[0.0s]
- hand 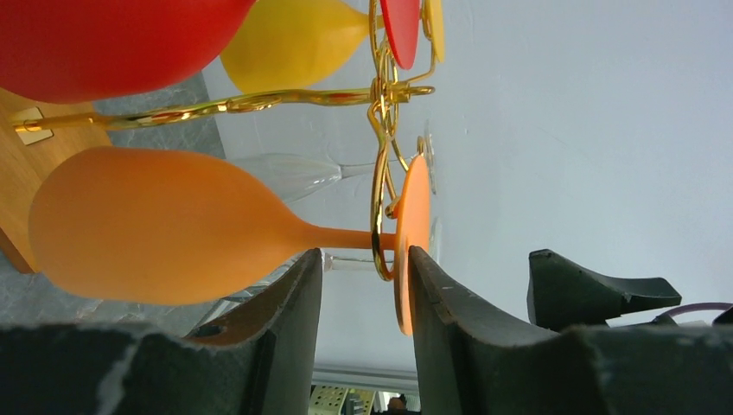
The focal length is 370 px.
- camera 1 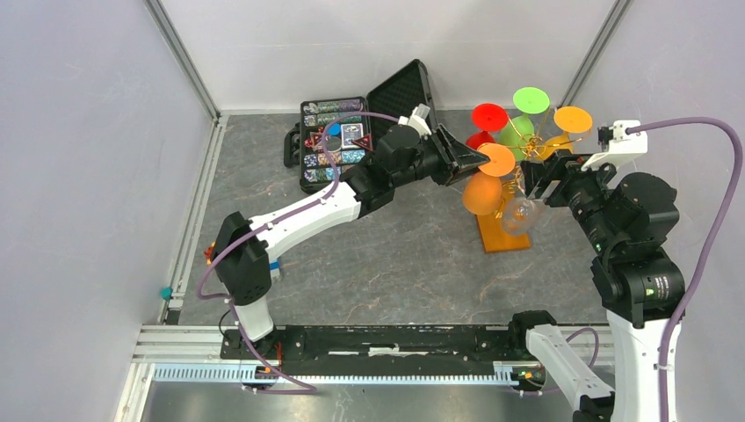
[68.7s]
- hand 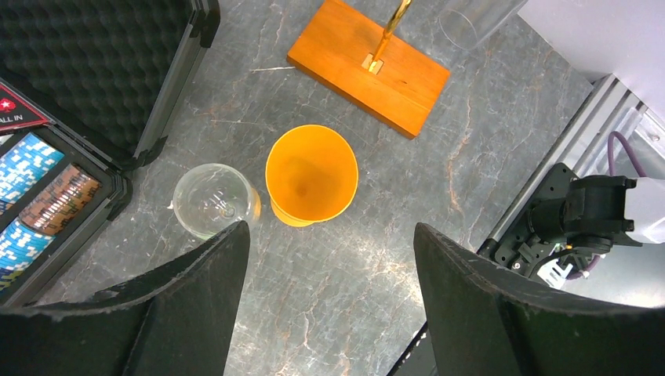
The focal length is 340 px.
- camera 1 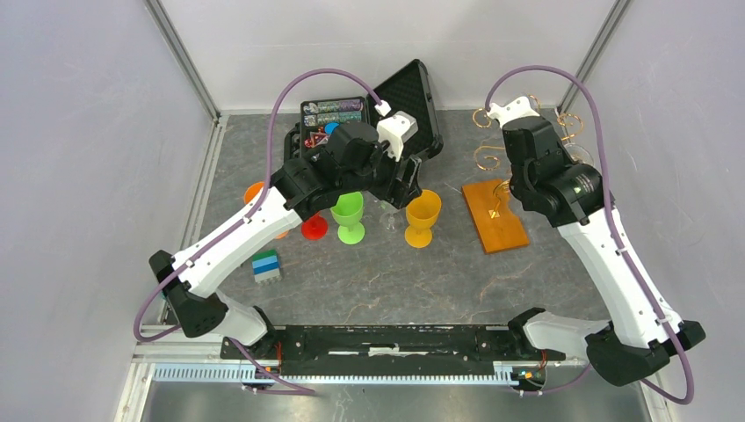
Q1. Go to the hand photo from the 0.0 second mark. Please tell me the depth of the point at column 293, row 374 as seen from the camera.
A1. about 0.085 metres

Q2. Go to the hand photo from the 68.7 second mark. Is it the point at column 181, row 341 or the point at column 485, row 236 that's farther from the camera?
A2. the point at column 485, row 236

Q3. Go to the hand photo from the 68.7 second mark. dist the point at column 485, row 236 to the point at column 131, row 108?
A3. about 0.482 metres

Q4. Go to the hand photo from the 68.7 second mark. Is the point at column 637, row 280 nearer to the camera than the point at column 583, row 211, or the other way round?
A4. the point at column 583, row 211

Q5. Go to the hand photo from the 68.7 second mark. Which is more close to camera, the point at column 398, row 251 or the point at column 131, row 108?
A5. the point at column 131, row 108

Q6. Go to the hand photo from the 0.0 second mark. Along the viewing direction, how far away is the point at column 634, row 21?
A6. about 0.437 metres

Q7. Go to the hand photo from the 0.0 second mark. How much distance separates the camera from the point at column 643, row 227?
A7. about 0.532 metres

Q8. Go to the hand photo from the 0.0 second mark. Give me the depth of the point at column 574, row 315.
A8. about 0.261 metres

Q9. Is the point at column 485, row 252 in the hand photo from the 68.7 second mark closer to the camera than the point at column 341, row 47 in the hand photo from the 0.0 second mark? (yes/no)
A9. no

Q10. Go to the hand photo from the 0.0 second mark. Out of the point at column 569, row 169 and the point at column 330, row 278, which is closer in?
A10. the point at column 569, row 169

